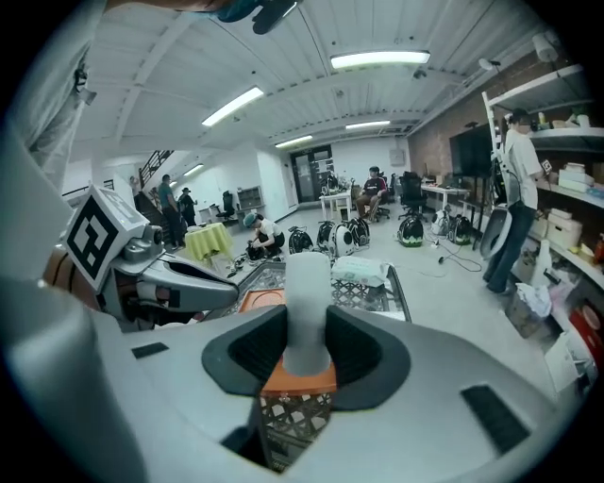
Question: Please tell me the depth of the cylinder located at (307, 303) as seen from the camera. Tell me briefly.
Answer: Looks like 0.1 m.

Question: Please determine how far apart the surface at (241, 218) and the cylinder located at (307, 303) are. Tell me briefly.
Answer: Just about 4.8 m.

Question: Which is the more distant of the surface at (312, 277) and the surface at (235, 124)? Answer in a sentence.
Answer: The farther one is the surface at (235, 124).

